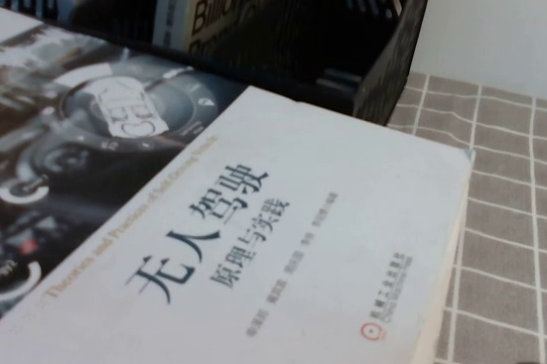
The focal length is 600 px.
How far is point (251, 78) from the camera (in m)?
0.299
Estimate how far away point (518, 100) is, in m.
0.535
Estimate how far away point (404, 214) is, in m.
0.213
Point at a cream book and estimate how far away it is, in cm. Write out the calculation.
Pixel: (245, 321)
Edge pixels: (45, 278), (448, 278)
Span in pixels = 448 - 45 = 403 px
True span ~ 12.1 cm
Distance = focal length * true span / span in pixels = 600 * 12.1 / 403 = 18.0 cm
